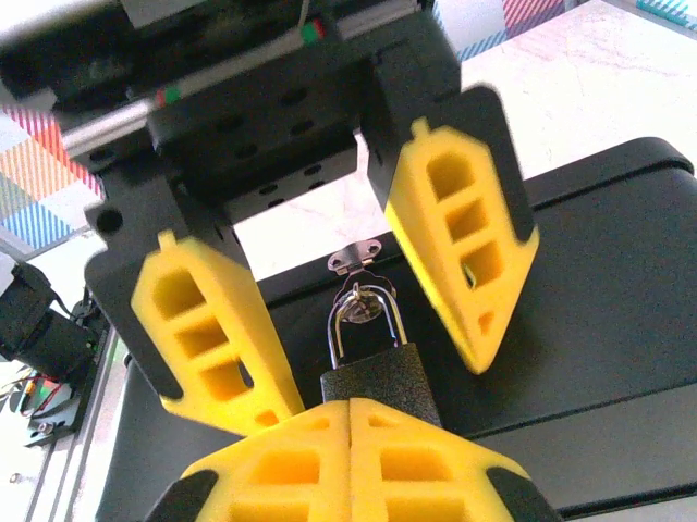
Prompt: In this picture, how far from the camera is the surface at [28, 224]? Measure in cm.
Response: It's 72.4 cm away.

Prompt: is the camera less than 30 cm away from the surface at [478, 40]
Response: no

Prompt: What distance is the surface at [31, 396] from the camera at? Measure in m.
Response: Around 0.478 m.

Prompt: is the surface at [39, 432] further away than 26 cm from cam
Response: yes

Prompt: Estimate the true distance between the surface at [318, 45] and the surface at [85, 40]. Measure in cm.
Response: approx 4.8 cm

